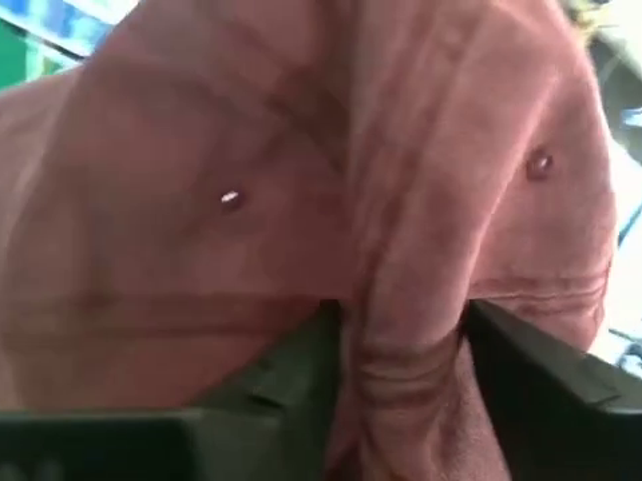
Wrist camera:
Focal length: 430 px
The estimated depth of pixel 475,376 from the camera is 9.8 cm.
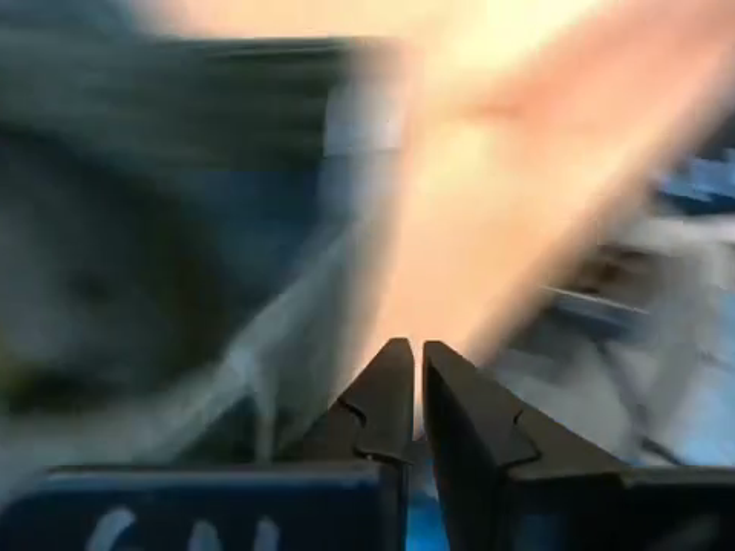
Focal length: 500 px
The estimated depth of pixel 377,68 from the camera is 19.3 cm.
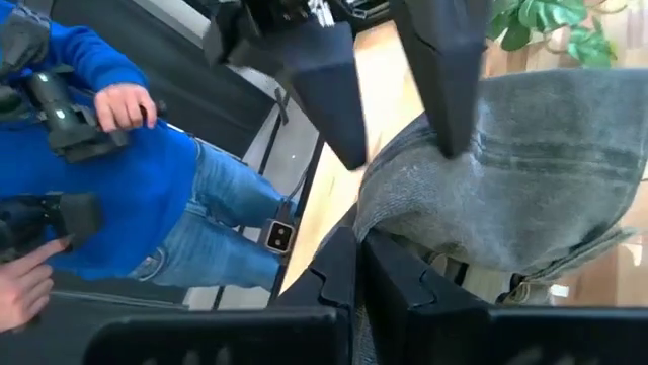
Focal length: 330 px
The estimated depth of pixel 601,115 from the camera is 11.5 cm.
